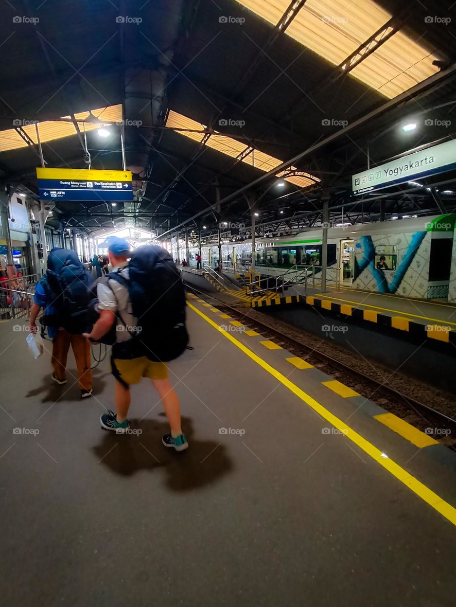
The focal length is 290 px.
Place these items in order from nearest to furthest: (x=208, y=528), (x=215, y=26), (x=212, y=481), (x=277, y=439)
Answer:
(x=208, y=528), (x=212, y=481), (x=277, y=439), (x=215, y=26)

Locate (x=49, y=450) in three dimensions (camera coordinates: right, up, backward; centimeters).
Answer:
(-147, -121, -238)

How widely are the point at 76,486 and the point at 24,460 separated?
23.4 inches

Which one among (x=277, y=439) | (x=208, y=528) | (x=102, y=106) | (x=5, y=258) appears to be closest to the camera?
(x=208, y=528)

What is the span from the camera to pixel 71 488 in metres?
2.00

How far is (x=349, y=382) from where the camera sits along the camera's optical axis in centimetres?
514

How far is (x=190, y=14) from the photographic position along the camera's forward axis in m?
5.94

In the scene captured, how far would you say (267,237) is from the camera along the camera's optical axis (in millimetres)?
18602

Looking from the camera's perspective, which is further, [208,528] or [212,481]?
[212,481]

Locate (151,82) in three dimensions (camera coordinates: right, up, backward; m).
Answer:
(-2.21, 6.35, -8.11)

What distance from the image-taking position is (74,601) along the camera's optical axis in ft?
4.47

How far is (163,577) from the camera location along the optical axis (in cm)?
146

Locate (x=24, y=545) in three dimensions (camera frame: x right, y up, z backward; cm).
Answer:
(-113, -134, -161)

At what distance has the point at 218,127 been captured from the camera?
9.44m

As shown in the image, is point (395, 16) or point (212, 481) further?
point (395, 16)

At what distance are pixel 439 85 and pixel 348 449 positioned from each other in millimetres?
6695

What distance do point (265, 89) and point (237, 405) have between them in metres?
8.06

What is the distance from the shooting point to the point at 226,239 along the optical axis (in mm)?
34667

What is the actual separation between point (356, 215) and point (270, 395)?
22.4m

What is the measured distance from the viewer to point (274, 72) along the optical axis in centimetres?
684

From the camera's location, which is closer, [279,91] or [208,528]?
[208,528]

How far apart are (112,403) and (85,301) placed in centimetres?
115

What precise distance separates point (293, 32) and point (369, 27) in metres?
1.45
